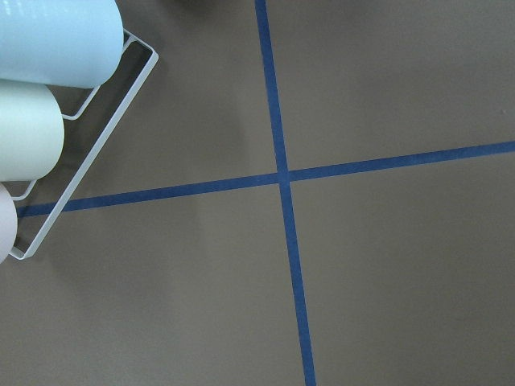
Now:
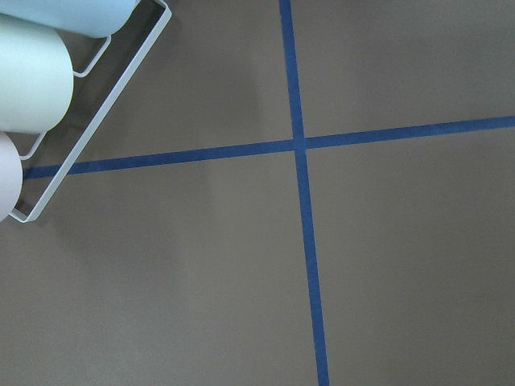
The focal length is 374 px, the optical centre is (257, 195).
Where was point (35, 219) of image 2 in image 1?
[31, 255]
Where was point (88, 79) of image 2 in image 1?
[80, 120]
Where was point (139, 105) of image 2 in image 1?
[130, 144]
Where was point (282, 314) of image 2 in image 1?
[272, 341]
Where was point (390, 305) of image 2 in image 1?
[376, 329]
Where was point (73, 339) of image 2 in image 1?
[70, 371]
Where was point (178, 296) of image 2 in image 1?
[170, 326]
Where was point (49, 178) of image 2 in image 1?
[44, 215]
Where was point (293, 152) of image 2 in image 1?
[277, 184]
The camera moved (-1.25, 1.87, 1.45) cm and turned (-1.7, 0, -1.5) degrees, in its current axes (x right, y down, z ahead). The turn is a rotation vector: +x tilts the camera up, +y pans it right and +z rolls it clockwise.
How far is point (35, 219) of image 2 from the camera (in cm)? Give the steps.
Match in image 1: (31, 255)
Lens distortion: small
With the camera's turn undone = (31, 255) rotated by (1.7, 0, 1.5) degrees = (31, 238)
Parallax in y = 238 - 219 = 19 px
Pixels from centre = 238 - 195 = 43 px
Depth = (focal length · move down - pixels from centre · move ahead) / parallax = (374 · 1.87 - 43 · 1.45) / 19 = (699.38 - 62.35) / 19 = 637.03 / 19 = 33.5 cm
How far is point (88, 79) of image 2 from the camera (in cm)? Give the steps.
Match in image 1: (80, 120)
Lens distortion: small
With the camera's turn undone = (80, 120) rotated by (1.7, 0, 1.5) degrees = (81, 104)
Parallax in y = 104 - 79 = 25 px
Pixels from centre = 104 - 195 = -91 px
Depth = (focal length · move down - pixels from centre · move ahead) / parallax = (374 · 1.87 - (-91) · 1.45) / 25 = (699.38 - (-131.95)) / 25 = 831.33 / 25 = 33.3 cm
